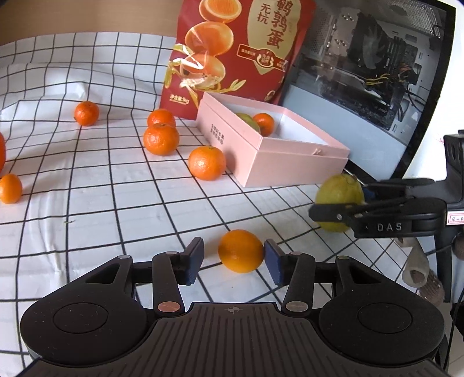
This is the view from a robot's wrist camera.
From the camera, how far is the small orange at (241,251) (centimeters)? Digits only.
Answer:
13.8
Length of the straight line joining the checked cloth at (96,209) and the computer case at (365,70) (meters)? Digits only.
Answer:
0.512
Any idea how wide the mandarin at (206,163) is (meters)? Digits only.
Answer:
0.044
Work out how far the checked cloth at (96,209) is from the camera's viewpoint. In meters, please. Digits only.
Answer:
0.170
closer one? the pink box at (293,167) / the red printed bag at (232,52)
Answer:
pink box
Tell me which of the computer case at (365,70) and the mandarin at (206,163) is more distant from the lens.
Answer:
computer case
